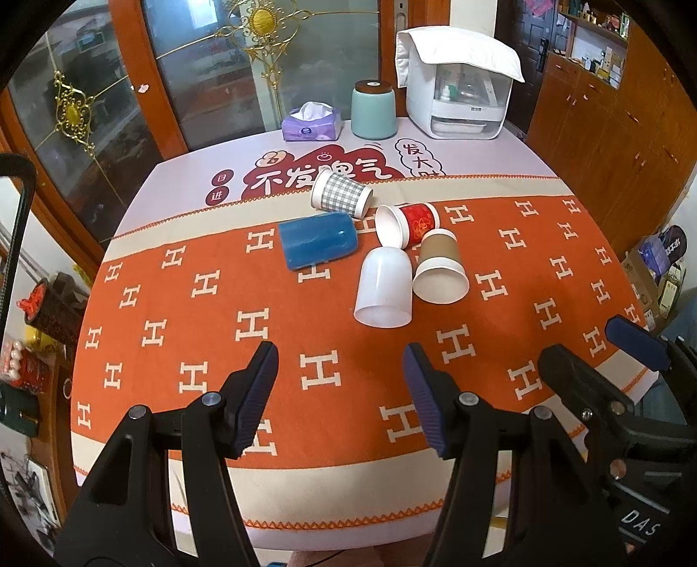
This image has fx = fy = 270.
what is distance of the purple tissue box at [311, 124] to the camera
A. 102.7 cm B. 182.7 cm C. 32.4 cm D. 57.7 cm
D.

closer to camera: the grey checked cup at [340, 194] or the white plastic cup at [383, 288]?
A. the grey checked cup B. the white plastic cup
B.

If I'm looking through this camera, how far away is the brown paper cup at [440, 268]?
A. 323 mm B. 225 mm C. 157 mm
A.

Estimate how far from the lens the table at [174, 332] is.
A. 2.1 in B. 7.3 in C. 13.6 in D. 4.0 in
C.

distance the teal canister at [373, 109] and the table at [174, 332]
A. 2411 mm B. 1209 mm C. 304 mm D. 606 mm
D.

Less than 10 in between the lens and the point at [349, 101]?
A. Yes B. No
B.

